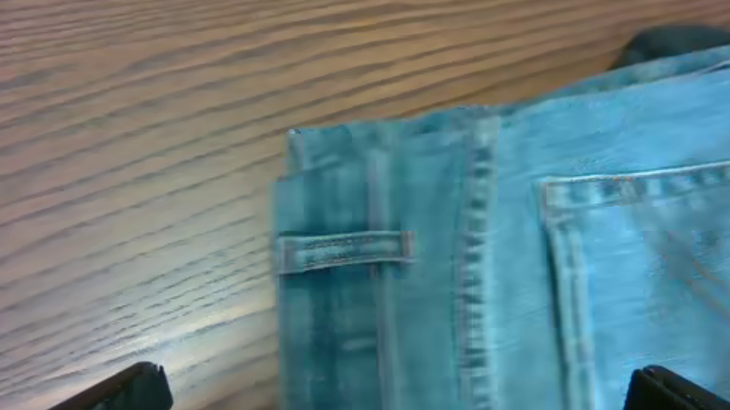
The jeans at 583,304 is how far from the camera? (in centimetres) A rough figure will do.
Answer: 18 centimetres or so.
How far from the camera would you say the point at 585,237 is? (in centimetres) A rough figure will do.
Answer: It's about 18 centimetres away.
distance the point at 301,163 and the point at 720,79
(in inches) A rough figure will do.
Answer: My estimate is 7 inches.
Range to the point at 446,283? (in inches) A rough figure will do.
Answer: 7 inches from the camera.
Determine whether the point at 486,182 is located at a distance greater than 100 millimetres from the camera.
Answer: yes
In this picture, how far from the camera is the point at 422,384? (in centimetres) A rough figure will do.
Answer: It's 17 centimetres away.
